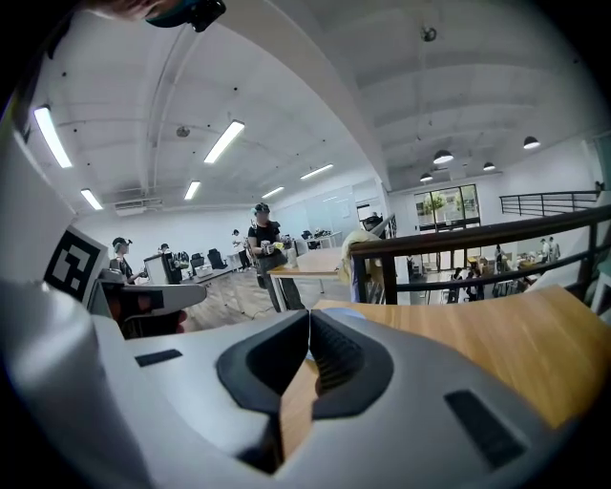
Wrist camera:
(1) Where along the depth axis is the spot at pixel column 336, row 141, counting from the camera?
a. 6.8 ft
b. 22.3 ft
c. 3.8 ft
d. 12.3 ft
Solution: d. 12.3 ft
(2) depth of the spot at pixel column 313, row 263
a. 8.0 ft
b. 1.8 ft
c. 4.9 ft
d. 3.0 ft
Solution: c. 4.9 ft
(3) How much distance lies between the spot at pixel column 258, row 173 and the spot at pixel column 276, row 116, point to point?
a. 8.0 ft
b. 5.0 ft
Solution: a. 8.0 ft
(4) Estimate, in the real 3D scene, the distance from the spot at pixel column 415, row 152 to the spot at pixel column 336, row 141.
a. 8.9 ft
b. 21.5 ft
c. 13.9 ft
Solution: a. 8.9 ft
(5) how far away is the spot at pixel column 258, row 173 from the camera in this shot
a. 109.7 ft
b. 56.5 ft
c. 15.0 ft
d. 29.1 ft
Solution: c. 15.0 ft
